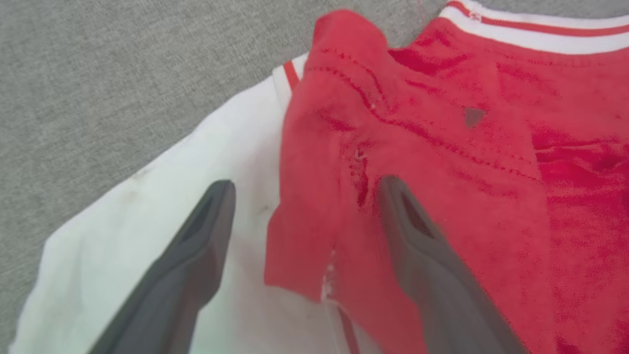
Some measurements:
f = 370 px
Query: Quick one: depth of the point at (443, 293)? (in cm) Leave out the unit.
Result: 6.9
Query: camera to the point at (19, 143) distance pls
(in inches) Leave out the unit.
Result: 5.4
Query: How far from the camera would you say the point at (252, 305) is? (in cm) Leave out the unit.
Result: 11.8
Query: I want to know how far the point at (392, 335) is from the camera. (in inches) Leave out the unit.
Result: 4.3
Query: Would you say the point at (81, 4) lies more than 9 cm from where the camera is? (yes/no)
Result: yes
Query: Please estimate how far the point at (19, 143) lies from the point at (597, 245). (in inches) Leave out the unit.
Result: 8.5
